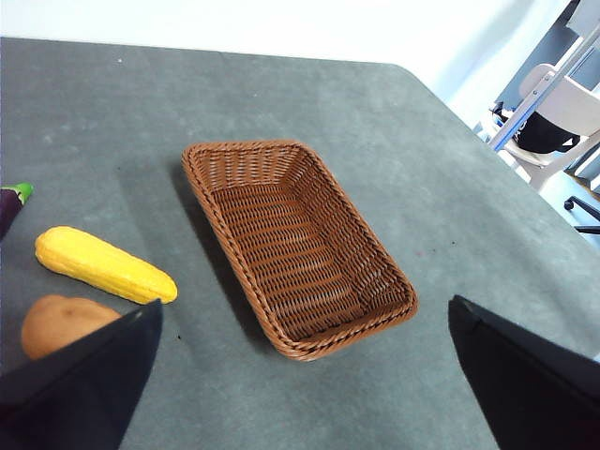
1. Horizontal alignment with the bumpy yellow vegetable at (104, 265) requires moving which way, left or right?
left
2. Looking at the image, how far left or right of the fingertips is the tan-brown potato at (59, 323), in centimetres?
19.1 to the left
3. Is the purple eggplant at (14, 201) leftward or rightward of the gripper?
left
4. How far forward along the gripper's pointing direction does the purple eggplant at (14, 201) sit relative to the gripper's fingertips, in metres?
0.290
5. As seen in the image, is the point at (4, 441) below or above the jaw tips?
below
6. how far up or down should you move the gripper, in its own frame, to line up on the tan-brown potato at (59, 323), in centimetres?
11.5 down
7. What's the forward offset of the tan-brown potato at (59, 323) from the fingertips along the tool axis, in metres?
0.168
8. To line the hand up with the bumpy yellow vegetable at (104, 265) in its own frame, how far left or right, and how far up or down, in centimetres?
18.8 to the left, 10.2 down
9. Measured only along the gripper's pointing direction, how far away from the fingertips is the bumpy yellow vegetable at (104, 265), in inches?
9.6
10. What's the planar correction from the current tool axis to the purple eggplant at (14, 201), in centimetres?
29.0 to the left, 5.4 down
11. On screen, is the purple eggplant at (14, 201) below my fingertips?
no
